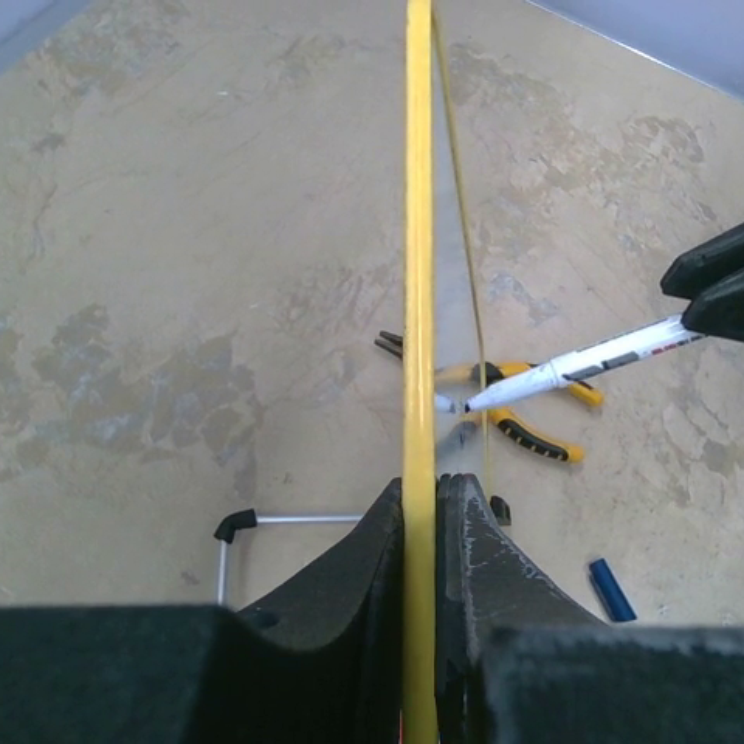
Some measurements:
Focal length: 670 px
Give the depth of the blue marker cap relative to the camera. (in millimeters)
413 mm

